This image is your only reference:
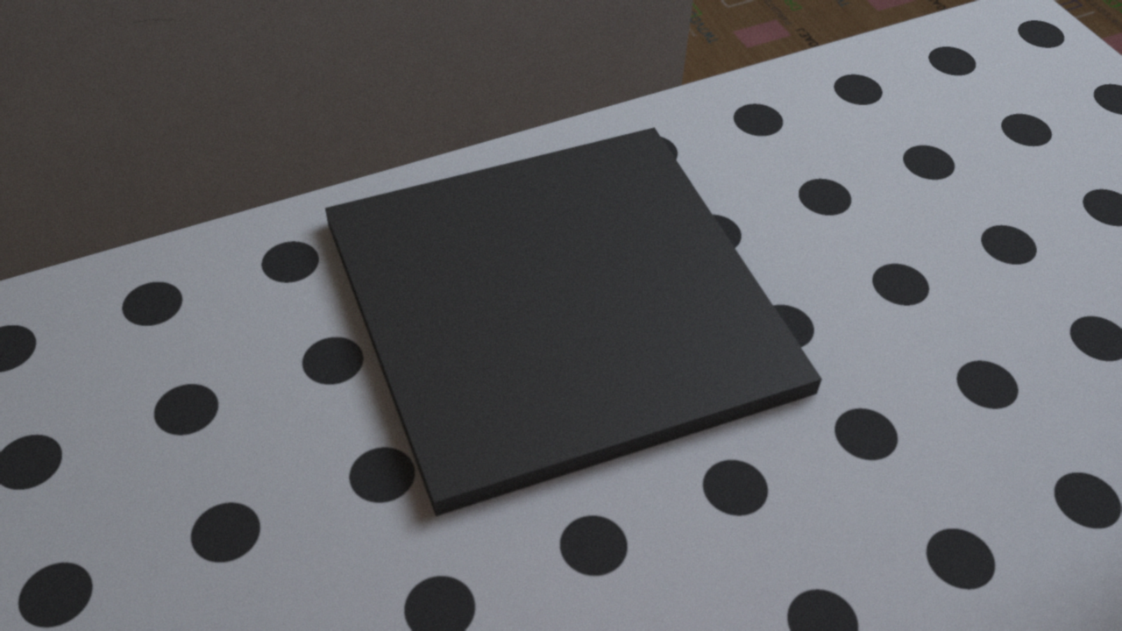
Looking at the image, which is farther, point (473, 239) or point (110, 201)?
point (110, 201)

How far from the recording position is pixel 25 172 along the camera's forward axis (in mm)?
499

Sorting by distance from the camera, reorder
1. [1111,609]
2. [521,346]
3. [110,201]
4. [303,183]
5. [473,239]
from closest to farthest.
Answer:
1. [1111,609]
2. [521,346]
3. [473,239]
4. [110,201]
5. [303,183]

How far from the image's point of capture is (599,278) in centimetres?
27.3

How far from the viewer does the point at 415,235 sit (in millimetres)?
280

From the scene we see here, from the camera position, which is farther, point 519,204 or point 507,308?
point 519,204

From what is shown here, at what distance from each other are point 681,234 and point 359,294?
3.09 inches

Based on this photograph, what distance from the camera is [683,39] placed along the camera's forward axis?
0.613m

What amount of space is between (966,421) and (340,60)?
35.9 cm

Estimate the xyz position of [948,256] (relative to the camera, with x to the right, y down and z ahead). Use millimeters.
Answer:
(96, -15, 288)

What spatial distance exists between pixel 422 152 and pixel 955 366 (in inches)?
14.72

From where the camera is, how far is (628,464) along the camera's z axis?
246mm

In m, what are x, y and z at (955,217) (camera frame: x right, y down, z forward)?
(0.101, -0.025, 0.297)

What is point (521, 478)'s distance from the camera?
9.38 inches

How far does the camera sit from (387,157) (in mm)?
582

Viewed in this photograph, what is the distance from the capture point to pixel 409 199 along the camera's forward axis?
288mm

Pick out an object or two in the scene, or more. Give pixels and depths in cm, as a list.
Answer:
- tile (560, 315): 26.5 cm

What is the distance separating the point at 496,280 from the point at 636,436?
0.174 ft
